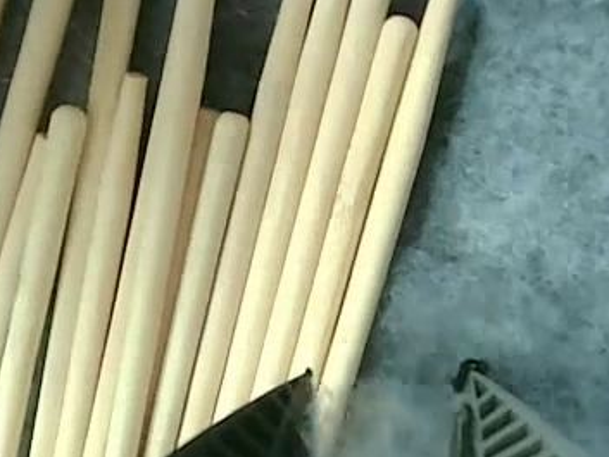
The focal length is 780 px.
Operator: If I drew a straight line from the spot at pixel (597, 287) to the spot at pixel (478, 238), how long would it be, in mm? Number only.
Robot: 20
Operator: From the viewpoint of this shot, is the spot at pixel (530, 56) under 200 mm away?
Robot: yes
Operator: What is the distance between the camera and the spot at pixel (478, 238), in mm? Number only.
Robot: 125
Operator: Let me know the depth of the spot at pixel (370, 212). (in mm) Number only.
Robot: 124
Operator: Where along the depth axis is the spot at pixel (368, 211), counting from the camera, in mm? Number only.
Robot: 125
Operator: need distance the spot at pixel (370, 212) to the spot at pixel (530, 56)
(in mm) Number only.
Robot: 34
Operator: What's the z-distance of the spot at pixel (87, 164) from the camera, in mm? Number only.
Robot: 136
